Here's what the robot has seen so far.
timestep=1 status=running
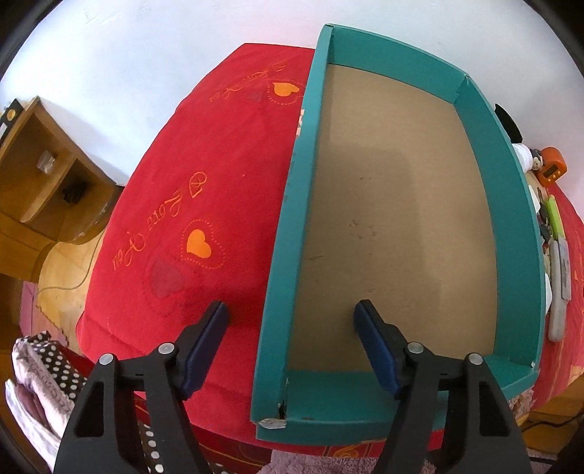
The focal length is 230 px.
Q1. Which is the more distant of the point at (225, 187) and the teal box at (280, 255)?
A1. the point at (225, 187)

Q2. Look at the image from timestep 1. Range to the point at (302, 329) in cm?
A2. 11.1cm

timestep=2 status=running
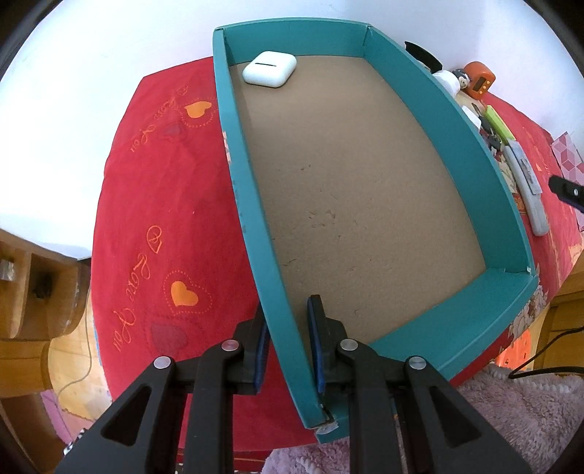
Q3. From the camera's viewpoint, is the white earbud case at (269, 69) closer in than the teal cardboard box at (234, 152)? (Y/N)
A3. N

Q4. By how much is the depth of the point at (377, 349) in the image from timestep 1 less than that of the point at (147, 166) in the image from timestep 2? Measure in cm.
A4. 9.2cm

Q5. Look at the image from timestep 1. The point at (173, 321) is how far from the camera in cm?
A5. 12.1cm

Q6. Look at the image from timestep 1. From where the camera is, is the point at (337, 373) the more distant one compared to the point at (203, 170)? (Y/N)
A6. N

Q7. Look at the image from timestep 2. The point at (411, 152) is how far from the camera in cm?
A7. 15.9cm

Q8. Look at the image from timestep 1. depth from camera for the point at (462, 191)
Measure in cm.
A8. 14.1cm

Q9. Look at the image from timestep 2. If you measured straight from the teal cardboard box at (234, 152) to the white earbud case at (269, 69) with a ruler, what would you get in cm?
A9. 11.9cm

